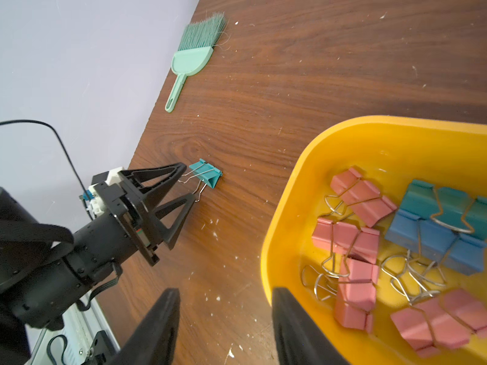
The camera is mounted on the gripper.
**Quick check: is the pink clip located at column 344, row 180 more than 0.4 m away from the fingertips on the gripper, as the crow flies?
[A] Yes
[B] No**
[B] No

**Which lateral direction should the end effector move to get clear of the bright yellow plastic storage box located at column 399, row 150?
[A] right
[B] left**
[B] left

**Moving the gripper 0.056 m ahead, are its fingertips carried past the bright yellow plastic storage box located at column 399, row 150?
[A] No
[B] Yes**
[A] No

